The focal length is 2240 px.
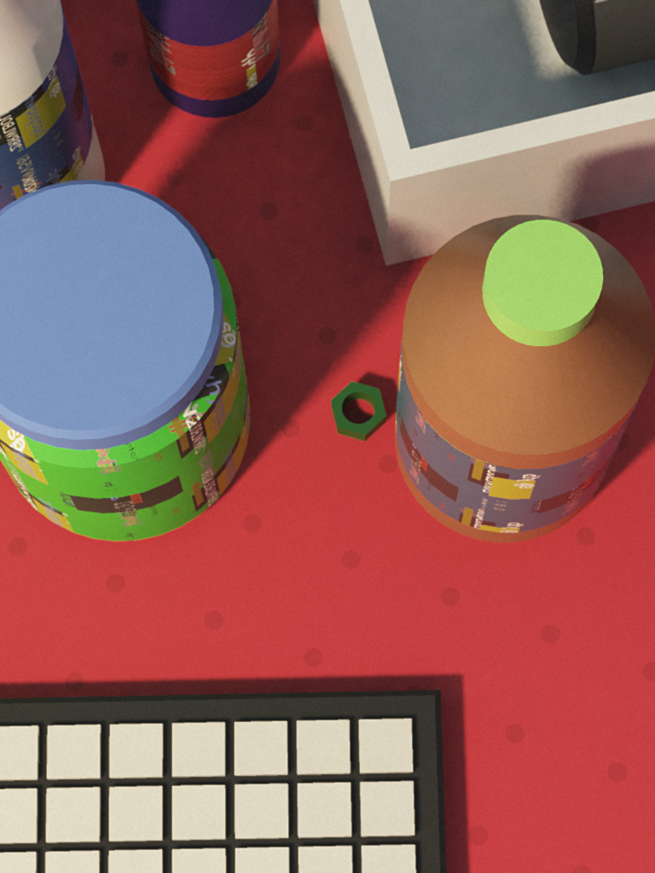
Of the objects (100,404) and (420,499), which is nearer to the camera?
(100,404)

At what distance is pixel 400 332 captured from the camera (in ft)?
2.409

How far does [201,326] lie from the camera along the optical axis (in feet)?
2.001

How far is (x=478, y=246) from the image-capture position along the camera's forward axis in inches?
23.99

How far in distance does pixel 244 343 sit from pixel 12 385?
14.1 centimetres

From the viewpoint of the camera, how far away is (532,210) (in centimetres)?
72.4

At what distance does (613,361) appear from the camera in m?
0.601

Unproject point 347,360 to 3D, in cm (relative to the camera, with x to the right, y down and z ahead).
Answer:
(0.7, -2.5, 73.2)

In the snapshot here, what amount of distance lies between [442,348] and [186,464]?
9.1 centimetres

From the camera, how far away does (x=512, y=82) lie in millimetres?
754

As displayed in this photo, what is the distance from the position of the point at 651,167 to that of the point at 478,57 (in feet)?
0.261

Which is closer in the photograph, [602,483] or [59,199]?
[59,199]

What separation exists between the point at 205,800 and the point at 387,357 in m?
0.157

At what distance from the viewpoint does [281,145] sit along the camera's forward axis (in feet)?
2.467

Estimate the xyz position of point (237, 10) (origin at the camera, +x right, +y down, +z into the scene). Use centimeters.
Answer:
(-2.8, -13.1, 68.9)

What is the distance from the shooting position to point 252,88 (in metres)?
0.743

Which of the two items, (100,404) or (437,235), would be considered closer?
(100,404)
